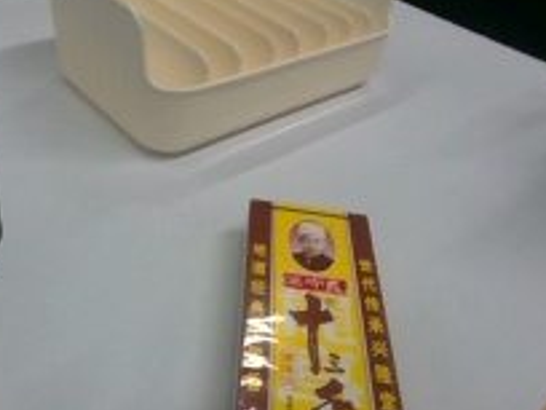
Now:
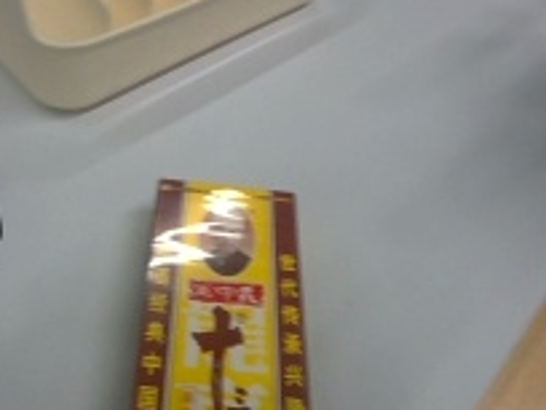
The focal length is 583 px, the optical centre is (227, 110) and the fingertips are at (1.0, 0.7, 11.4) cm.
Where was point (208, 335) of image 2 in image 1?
[302, 313]
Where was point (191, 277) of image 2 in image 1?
[284, 270]
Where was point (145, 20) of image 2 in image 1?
[236, 76]
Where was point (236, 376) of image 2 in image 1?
[330, 345]
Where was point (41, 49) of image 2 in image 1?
[152, 93]
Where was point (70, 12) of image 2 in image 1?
[175, 65]
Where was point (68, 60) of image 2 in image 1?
[173, 104]
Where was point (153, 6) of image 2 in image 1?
[242, 67]
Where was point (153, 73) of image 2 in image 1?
[237, 129]
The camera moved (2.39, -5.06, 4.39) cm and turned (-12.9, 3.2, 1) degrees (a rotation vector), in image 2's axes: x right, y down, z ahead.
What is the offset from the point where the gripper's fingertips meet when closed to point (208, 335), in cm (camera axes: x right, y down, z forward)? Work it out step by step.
In image 1: (302, 313)
Lens distortion: small
With the camera's turn undone = (302, 313) rotated by (12.9, -3.2, -1) degrees = (268, 173)
Disparity in y = 173 − 335 = -162 px
Pixels from centre = 173 − 110 = 63 px
Depth = (focal length × move down − pixels from centre × move ahead) ÷ disparity = (583 × (-5.06) − 63 × 4.39) ÷ (-162) = (-2949.98 − 276.57) ÷ (-162) = -3226.55 ÷ (-162) = 19.9 cm
Right of the camera = (x − centre x) × depth ÷ focal length = (208 − 227) × 19.9 ÷ 583 = -0.6 cm
Down from the camera = (y − centre y) × depth ÷ focal length = (335 − 110) × 19.9 ÷ 583 = 7.7 cm
Offset = (right, down, depth) − fingertips = (-0.6, 7.7, 19.9) − (1.0, 0.7, 11.4) = (-1.6, 7.0, 8.5) cm
Between the fingers? no
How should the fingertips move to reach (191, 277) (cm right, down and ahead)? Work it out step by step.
In image 1: (284, 270)
Lens distortion: small
With the camera's turn undone = (284, 270) rotated by (12.9, -3.2, -1) degrees = (251, 134)
Disparity in y = 134 − 277 = -143 px
Pixels from centre = 134 − 110 = 24 px
Depth = (focal length × move down − pixels from centre × move ahead) ÷ disparity = (583 × (-5.06) − 24 × 4.39) ÷ (-143) = (-2949.98 − 105.36) ÷ (-143) = -3055.34 ÷ (-143) = 21.4 cm
Right of the camera = (x − centre x) × depth ÷ focal length = (191 − 227) × 21.4 ÷ 583 = -1.3 cm
Down from the camera = (y − centre y) × depth ÷ focal length = (277 − 110) × 21.4 ÷ 583 = 6.1 cm
Offset = (right, down, depth) − fingertips = (-1.3, 6.1, 21.4) − (1.0, 0.7, 11.4) = (-2.3, 5.4, 10.0) cm
Between the fingers? no
